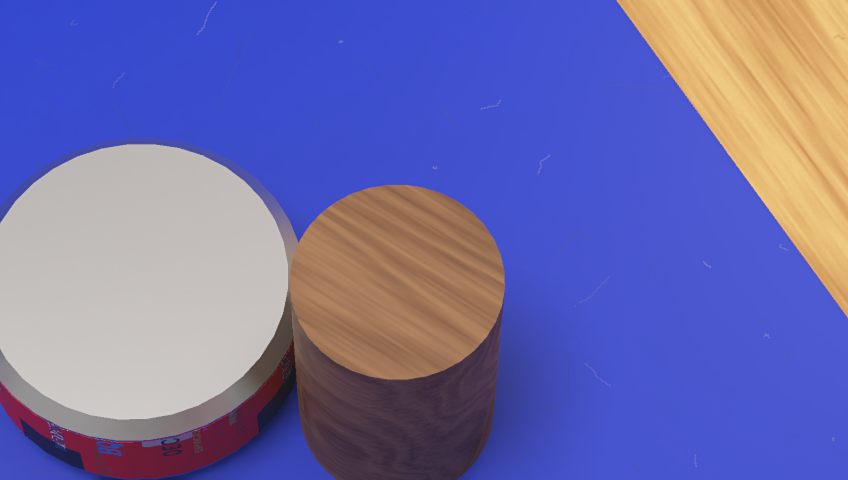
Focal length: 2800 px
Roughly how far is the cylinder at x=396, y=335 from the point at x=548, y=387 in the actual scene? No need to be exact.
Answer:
It's about 90 mm.
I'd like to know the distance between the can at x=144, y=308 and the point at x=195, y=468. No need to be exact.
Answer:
Just about 45 mm.
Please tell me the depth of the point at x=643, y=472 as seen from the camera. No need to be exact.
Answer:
724 mm.
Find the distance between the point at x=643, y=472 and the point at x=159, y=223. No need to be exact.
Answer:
Just about 140 mm.
